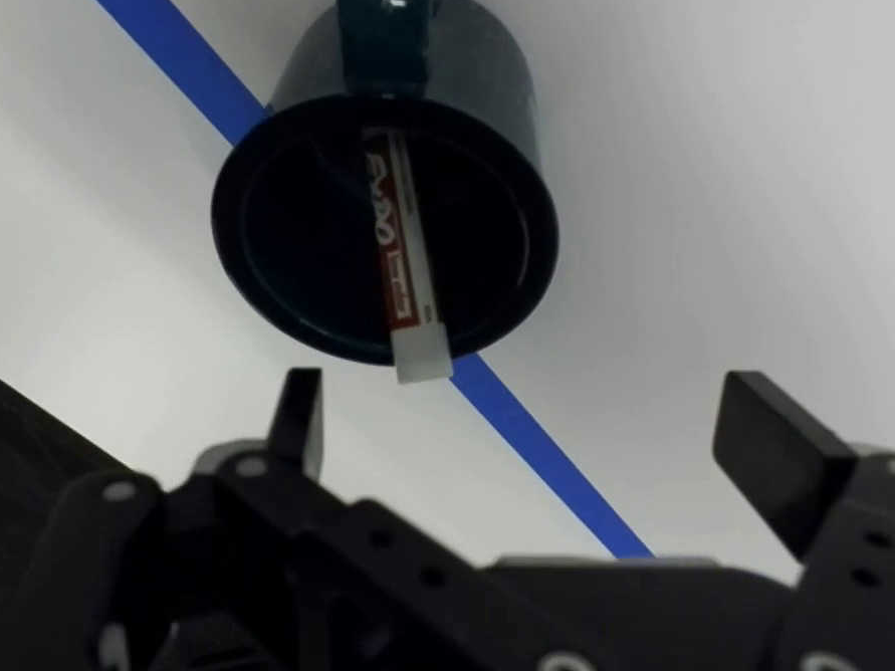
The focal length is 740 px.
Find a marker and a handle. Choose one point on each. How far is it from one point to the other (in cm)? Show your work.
Marker: at (406, 260), depth ~ 23.6 cm
Handle: at (389, 22), depth ~ 18.8 cm
Difference across the image ~ 5.7 cm
Depth difference = 23.6 - 18.8 = 4.8 cm
Straight-line distance = sqrt(difference across the image**2 + depth difference**2) = sqrt(5.7**2 + 4.8**2) = 7.5 cm
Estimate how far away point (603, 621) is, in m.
0.09
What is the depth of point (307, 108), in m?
0.19
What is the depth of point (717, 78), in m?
0.27
